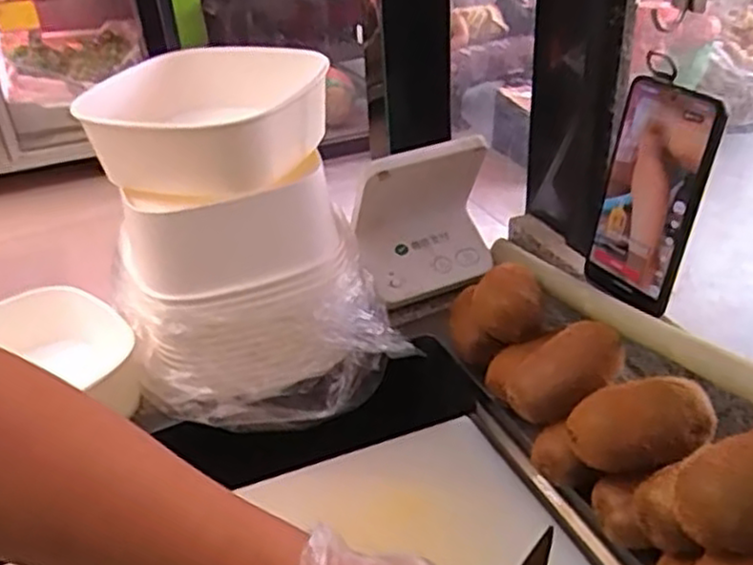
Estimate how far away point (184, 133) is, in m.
0.525
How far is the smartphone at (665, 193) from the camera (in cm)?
52.1
